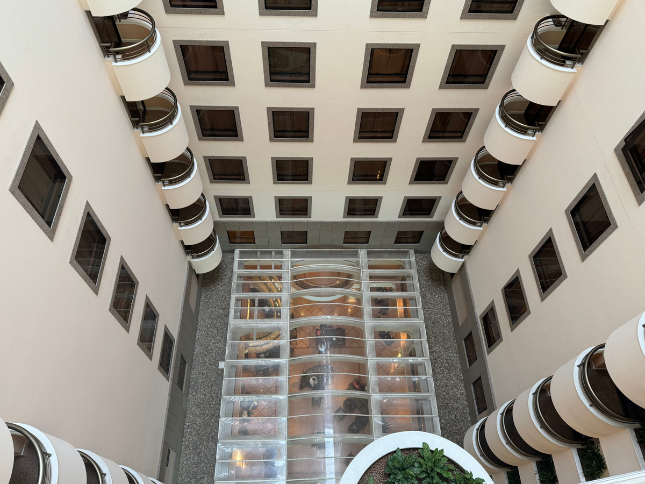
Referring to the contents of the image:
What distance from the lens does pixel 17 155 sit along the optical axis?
24.0 ft

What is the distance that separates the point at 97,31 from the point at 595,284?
40.1 feet

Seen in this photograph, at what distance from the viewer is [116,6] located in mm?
9602

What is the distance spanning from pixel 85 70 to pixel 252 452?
11.4 m

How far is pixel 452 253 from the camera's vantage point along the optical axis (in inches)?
665

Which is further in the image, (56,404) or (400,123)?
(400,123)

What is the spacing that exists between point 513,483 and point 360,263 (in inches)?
349

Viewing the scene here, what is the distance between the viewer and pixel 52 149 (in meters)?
8.34

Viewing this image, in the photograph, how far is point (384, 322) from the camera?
1645cm

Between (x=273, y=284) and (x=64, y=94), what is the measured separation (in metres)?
10.2

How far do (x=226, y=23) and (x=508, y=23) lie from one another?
7.49 m

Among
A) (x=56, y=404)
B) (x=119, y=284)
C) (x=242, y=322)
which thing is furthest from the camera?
(x=242, y=322)

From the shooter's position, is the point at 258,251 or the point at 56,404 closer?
the point at 56,404

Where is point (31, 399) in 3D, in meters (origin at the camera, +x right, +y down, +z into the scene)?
(-4.75, 2.58, 7.55)

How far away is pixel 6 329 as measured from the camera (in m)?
6.93

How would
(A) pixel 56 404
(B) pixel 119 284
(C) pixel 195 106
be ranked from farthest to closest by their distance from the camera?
(C) pixel 195 106
(B) pixel 119 284
(A) pixel 56 404

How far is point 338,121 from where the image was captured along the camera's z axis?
47.8 ft

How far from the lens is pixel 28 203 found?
24.9 feet

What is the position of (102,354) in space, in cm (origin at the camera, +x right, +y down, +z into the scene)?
(-475, 243, 999)

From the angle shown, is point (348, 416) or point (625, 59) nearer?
point (625, 59)

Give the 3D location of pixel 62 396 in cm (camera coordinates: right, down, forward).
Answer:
(-474, 282, 841)

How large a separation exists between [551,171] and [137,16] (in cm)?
1099

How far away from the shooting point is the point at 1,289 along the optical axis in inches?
268
